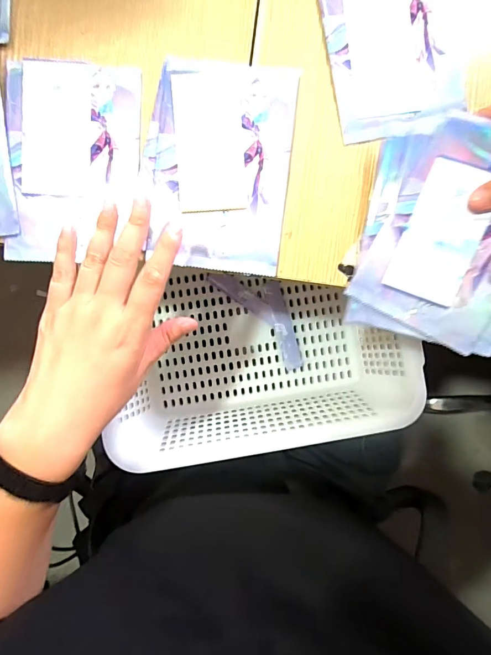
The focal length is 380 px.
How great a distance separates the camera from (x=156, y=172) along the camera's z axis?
0.34 m

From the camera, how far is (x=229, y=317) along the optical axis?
0.51 meters

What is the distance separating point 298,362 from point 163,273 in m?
0.27

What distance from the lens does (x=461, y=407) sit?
1.02 m

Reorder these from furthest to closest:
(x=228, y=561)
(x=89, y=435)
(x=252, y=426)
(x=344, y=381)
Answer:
1. (x=344, y=381)
2. (x=252, y=426)
3. (x=228, y=561)
4. (x=89, y=435)

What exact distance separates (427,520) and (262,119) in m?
0.58

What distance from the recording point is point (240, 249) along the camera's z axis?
1.147 feet

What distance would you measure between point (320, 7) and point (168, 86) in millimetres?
158

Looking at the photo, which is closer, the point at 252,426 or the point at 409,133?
the point at 409,133

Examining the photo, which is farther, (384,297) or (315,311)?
(315,311)

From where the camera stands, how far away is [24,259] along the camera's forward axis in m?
0.35

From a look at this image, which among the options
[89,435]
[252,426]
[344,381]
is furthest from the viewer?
[344,381]

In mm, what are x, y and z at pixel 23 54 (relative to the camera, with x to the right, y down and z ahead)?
(-200, -246, 344)

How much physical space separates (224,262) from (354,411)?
231mm

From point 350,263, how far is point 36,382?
286 millimetres

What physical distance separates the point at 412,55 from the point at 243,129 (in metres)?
0.17

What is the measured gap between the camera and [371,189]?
355 millimetres

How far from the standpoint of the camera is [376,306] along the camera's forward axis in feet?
1.15

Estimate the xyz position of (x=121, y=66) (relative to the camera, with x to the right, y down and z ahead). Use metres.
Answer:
(-0.113, -0.236, 0.346)

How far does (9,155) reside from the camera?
34.3 centimetres

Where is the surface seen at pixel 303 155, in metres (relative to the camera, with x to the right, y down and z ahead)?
(0.054, -0.160, 0.354)

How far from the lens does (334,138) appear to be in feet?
1.17

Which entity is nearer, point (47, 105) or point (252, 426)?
point (47, 105)
